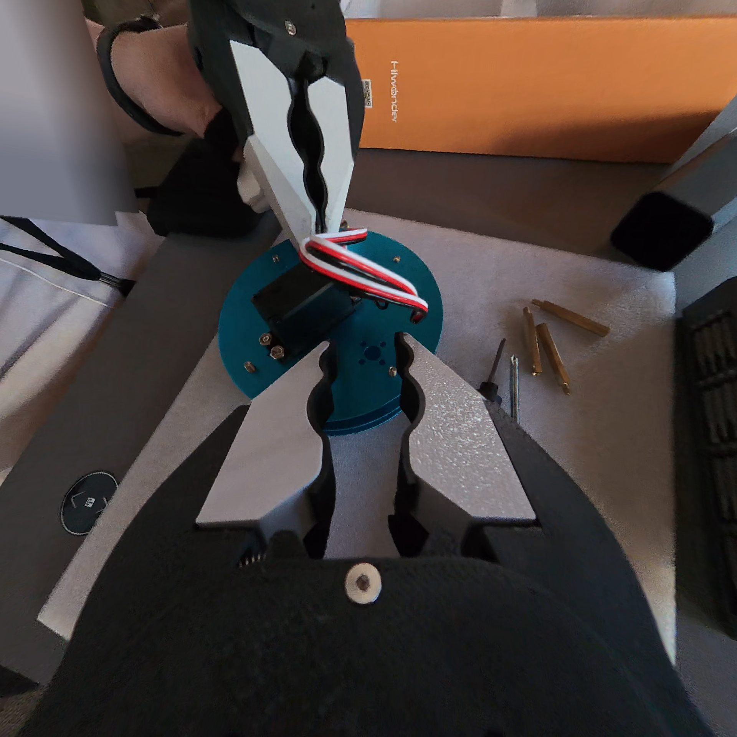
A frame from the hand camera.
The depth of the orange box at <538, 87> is 22 cm.
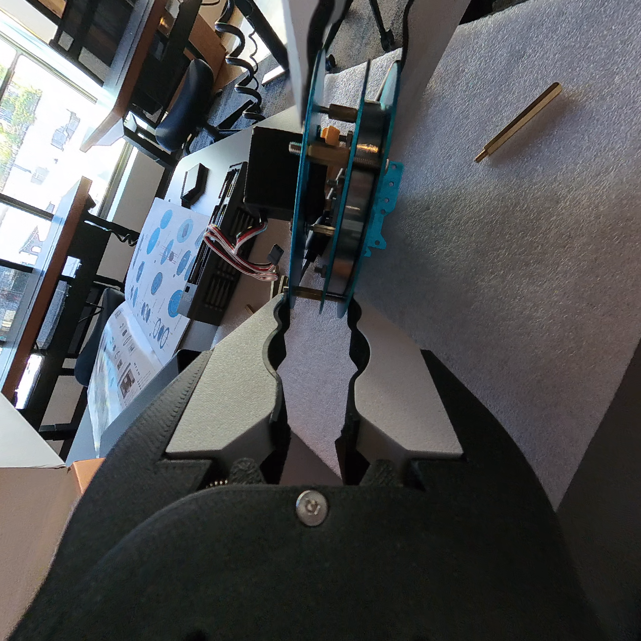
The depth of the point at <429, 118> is 19 cm.
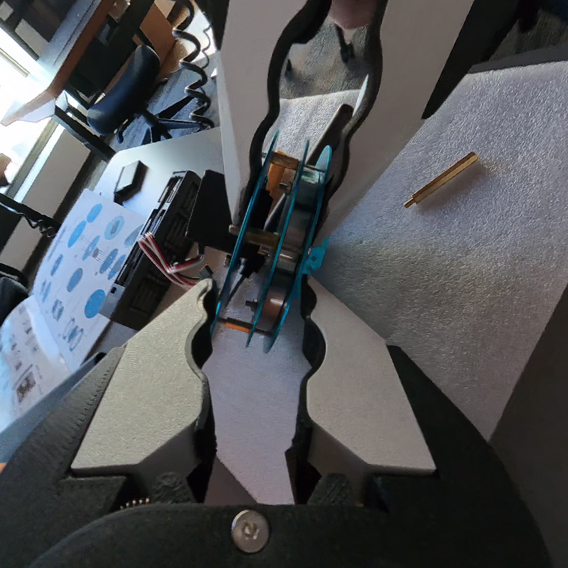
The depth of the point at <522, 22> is 101 cm.
